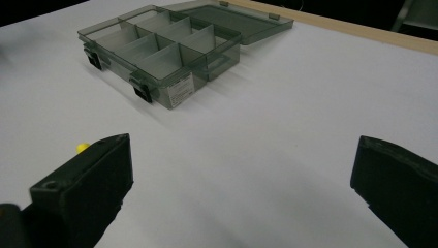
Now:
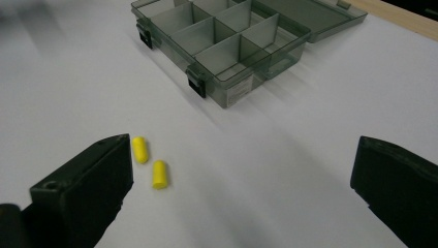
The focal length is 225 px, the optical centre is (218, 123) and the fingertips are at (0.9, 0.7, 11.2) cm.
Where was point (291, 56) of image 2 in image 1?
[226, 56]
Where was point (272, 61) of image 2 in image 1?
[208, 61]
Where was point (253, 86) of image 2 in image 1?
[196, 86]
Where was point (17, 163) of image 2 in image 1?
out of view
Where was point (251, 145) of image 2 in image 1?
[197, 137]
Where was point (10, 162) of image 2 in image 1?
out of view
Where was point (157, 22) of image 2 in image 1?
[102, 43]
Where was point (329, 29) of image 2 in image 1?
[260, 33]
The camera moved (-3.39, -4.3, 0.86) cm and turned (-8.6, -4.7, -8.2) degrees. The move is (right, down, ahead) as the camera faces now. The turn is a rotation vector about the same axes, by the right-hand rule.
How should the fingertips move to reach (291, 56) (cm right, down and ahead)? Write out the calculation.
Same point in image 1: (226, 56)
Lens distortion: small
Corrected for the turn = (226, 56) rotated by (8.6, 4.7, 8.2) degrees = (258, 20)
Parallax in y = 20 - 56 = -36 px
Pixels from centre = 20 - 123 = -103 px
Depth = (focal length * move down - pixels from centre * move ahead) / parallax = (225 * (-4.3) - (-103) * 0.86) / (-36) = (-967.5 - (-88.58)) / (-36) = -878.92 / (-36) = 24.4 cm
Right of the camera: about 8.0 cm
Down from the camera: about -7.4 cm
Offset = (right, down, depth) - fingertips = (8.0, -7.4, 24.4) - (0.9, 0.7, 11.2) = (7.1, -8.1, 13.2) cm
Is that point where the fingertips would close? no
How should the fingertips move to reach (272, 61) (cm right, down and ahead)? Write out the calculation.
Same point in image 1: (208, 61)
Lens distortion: small
Corrected for the turn = (208, 61) rotated by (8.6, 4.7, 8.2) degrees = (238, 23)
Parallax in y = 23 - 61 = -38 px
Pixels from centre = 23 - 123 = -100 px
Depth = (focal length * move down - pixels from centre * move ahead) / parallax = (225 * (-4.3) - (-100) * 0.86) / (-38) = (-967.5 - (-86)) / (-38) = -881.5 / (-38) = 23.2 cm
Right of the camera = (x - centre x) * depth / focal length = (272 - 218) * 23.2 / 225 = 5.6 cm
Down from the camera = (y - centre y) * depth / focal length = (61 - 123) * 23.2 / 225 = -6.4 cm
Offset = (right, down, depth) - fingertips = (5.6, -6.4, 23.2) - (0.9, 0.7, 11.2) = (4.7, -7.1, 12.0) cm
Is that point where the fingertips would close? no
